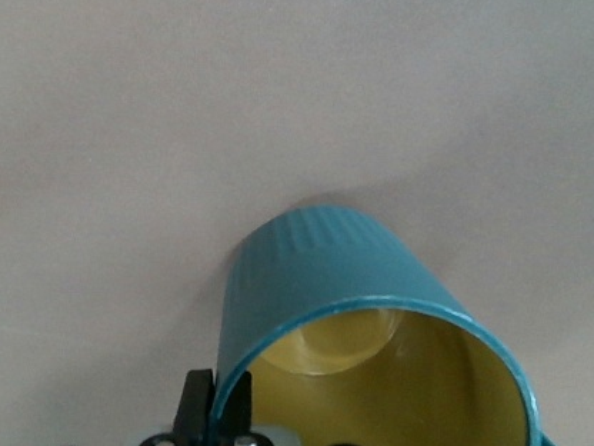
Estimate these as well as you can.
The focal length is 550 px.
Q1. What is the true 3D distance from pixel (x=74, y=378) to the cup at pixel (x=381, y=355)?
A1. About 137 mm.

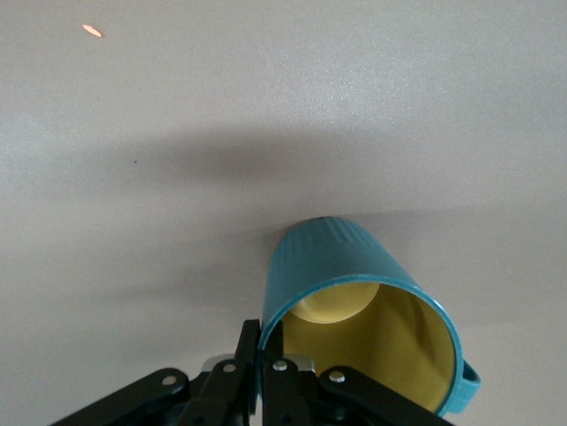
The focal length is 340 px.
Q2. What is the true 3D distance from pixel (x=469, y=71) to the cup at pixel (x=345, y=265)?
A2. About 144 mm.

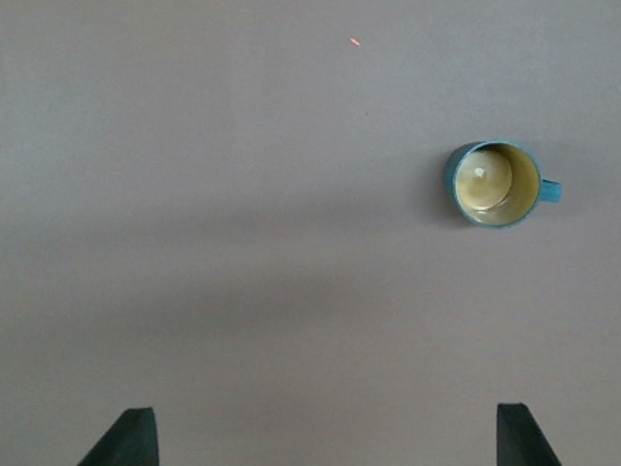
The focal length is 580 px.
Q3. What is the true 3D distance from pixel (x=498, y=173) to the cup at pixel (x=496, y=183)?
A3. About 11 mm.

